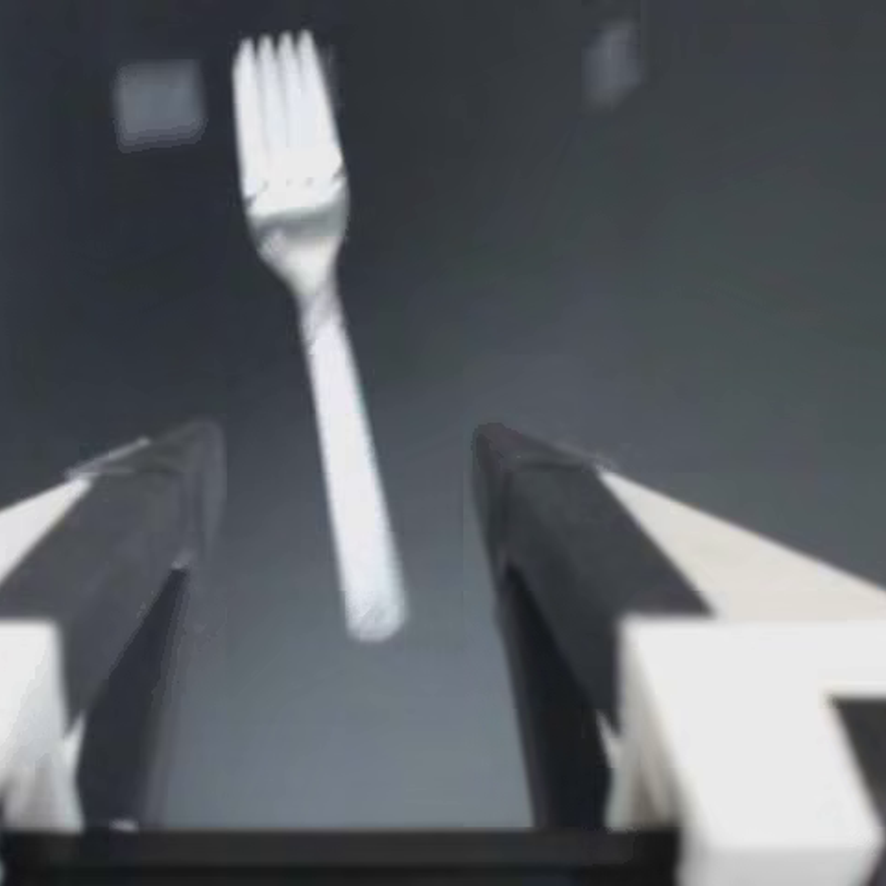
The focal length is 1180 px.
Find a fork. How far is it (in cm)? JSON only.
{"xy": [290, 148], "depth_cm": 35.0}
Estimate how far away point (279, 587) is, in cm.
38.2
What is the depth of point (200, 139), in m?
0.347
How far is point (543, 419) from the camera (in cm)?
37.8
